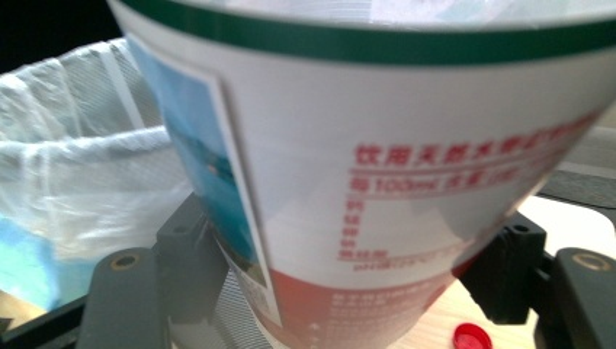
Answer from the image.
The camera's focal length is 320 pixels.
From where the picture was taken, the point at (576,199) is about 130.5 cm away.
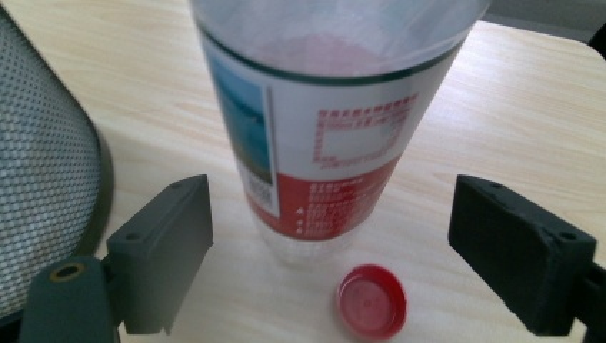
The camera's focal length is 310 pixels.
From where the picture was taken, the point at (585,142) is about 20.2 cm away.
